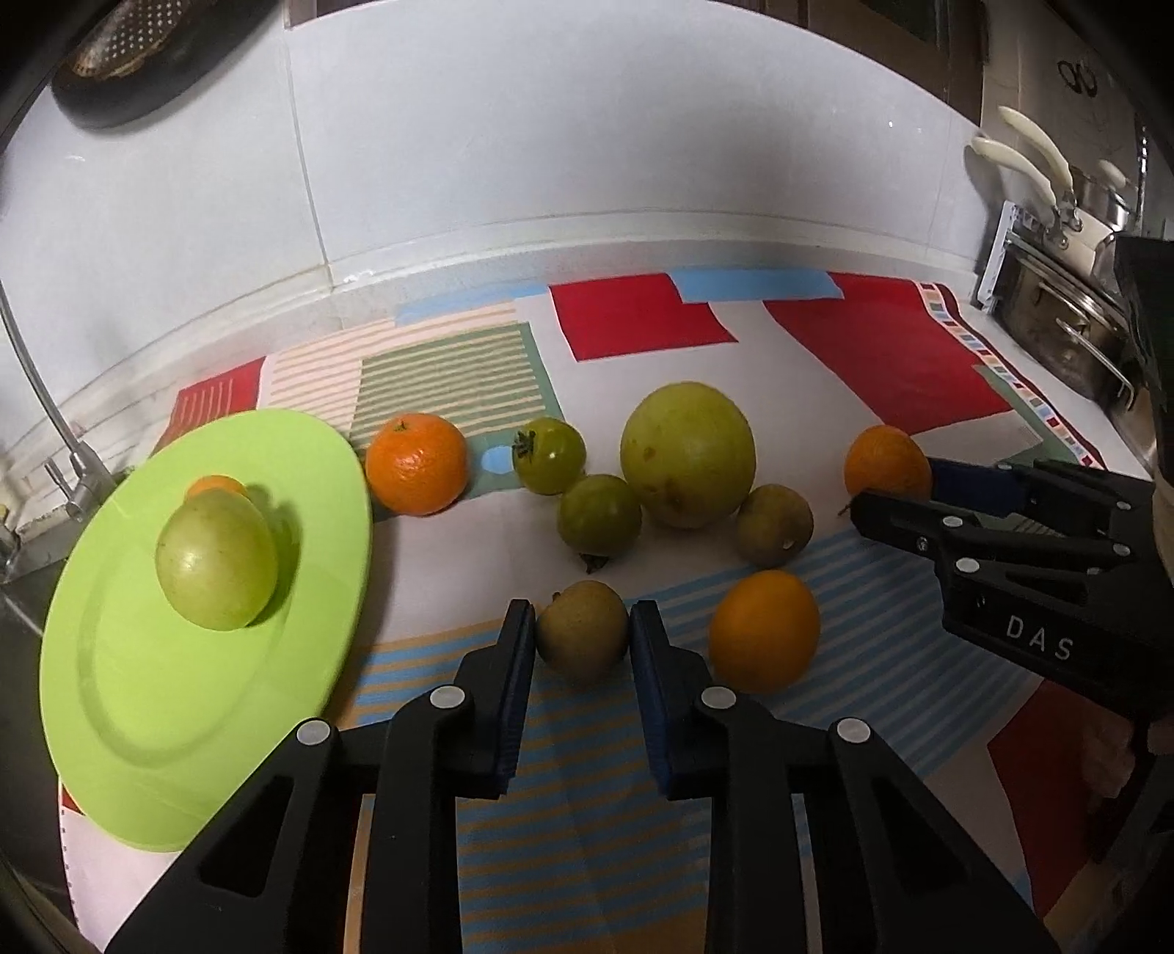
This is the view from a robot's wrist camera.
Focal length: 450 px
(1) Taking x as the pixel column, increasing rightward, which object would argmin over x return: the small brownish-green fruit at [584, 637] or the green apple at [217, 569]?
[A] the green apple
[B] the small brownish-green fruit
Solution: [A]
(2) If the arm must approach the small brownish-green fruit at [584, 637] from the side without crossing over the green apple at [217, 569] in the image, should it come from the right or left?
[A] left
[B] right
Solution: [B]
